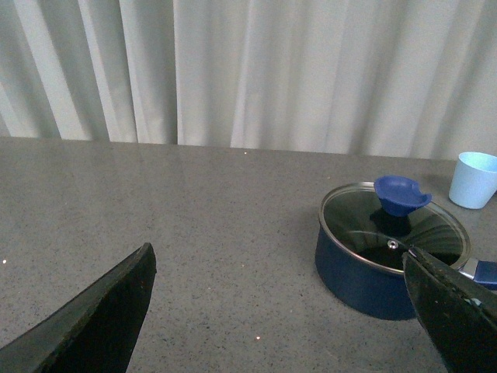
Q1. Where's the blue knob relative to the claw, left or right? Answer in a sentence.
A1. With the gripper as reference, the blue knob sits to the right.

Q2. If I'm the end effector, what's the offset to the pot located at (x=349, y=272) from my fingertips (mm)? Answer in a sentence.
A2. To bring the fingertips to the pot, the gripper must move 103mm to the right, 176mm down and 171mm forward.

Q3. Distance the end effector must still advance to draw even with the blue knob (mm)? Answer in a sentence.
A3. Counting only the direction the gripper points, the blue knob is ahead of the jaw tips by 227mm.

